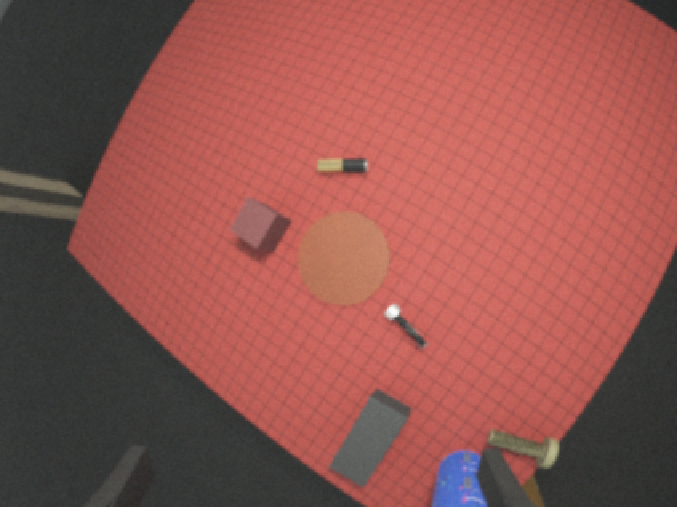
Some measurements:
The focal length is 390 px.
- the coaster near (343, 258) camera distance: 38.7 centimetres
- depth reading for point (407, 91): 38.6 centimetres
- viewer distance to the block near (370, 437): 33.3 centimetres
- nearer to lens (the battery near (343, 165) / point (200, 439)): the battery near (343, 165)
